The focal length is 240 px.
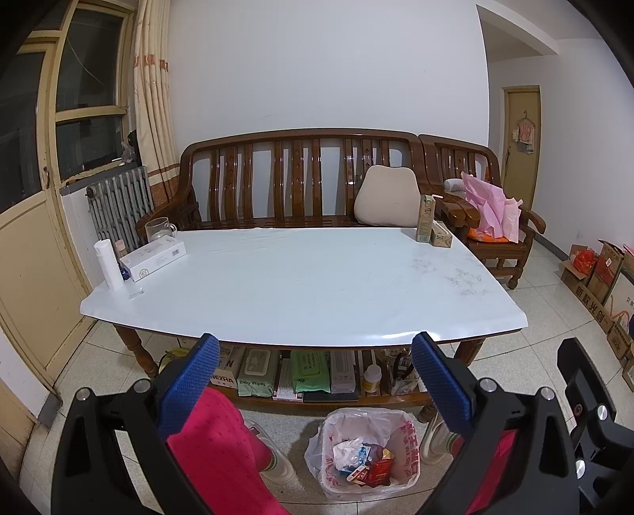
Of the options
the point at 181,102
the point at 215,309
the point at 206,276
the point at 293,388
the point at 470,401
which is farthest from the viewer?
the point at 181,102

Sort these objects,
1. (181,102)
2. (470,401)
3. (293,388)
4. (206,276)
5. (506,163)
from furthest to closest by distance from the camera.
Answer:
(506,163), (181,102), (293,388), (206,276), (470,401)

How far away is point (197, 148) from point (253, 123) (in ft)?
1.39

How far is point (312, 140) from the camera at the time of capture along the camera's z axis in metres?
1.44

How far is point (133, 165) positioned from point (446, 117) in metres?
2.14

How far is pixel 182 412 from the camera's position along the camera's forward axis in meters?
0.07

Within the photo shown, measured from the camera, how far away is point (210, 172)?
151.6 centimetres

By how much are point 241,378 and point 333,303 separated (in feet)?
1.19

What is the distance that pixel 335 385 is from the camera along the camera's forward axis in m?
0.59

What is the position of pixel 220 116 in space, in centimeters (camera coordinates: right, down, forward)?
(-65.7, -104.1, 136.0)

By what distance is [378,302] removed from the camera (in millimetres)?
443

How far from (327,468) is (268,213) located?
152.0 centimetres

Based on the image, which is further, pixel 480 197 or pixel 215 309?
pixel 480 197

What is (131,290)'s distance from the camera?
481 millimetres

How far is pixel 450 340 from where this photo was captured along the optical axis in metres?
0.35

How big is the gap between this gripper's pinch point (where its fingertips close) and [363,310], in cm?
31.1

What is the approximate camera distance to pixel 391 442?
1.700 ft

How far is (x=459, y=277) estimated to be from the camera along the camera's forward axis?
0.49 m

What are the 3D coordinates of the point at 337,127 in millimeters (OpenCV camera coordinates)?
(148, -915, 1416)

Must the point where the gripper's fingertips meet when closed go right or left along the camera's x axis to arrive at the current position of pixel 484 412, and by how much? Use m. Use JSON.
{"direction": "right", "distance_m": 0.054}

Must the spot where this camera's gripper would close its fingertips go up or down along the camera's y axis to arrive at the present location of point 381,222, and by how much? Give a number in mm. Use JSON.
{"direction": "up", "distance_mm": 286}

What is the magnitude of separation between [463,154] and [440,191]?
0.55m

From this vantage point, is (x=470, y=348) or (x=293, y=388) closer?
(x=470, y=348)

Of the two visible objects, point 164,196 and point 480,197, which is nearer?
point 480,197

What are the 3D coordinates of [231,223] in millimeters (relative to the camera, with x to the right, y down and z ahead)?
(-561, -292, 1557)

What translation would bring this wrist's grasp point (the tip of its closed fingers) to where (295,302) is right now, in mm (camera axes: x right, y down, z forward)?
(-36, 33, 325)

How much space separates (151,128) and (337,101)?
1221mm
